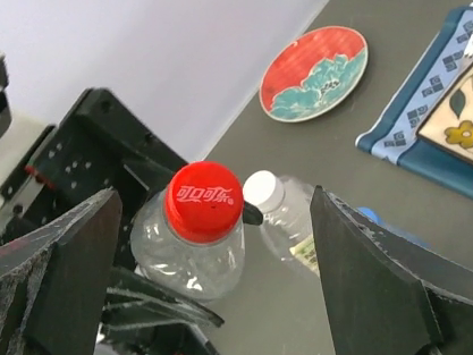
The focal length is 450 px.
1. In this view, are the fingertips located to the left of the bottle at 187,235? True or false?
False
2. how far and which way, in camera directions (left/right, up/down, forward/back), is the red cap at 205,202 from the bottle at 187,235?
0.7 cm right, 1.3 cm up, 0.5 cm back
